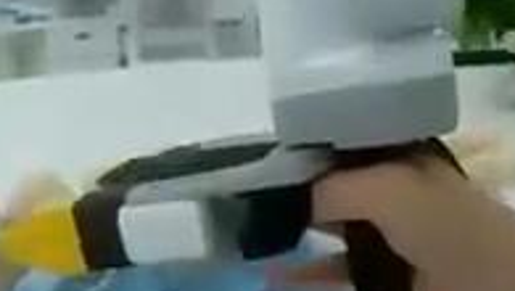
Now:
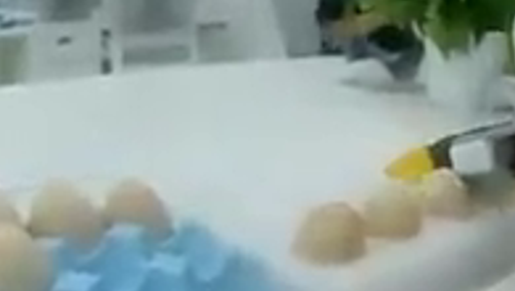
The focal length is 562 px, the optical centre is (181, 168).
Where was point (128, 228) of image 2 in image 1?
hidden
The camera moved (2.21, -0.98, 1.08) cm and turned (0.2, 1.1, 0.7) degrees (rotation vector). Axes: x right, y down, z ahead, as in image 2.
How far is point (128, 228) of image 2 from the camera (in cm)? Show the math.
Same point in image 1: hidden, so can't triangulate
Depth by eye ≈ 31.6 cm
